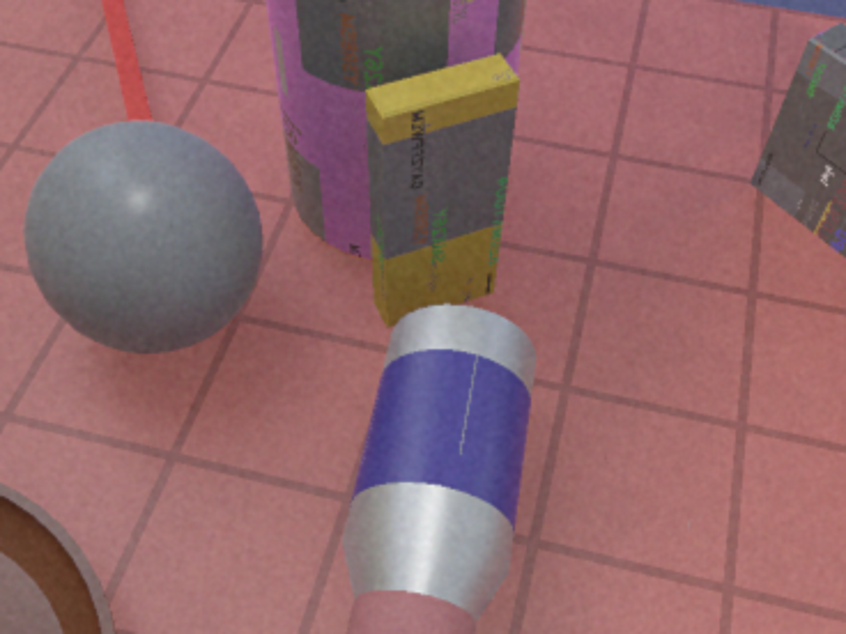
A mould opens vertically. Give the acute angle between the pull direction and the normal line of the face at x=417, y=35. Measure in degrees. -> 90
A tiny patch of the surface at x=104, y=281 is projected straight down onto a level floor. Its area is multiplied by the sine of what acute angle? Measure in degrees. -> 27
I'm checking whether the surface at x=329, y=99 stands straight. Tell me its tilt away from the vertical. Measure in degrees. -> 0
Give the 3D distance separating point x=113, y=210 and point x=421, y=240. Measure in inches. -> 3.3
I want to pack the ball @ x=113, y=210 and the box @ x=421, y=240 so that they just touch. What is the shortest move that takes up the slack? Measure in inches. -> 1.3
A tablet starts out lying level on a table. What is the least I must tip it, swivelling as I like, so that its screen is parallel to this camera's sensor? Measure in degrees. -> 38
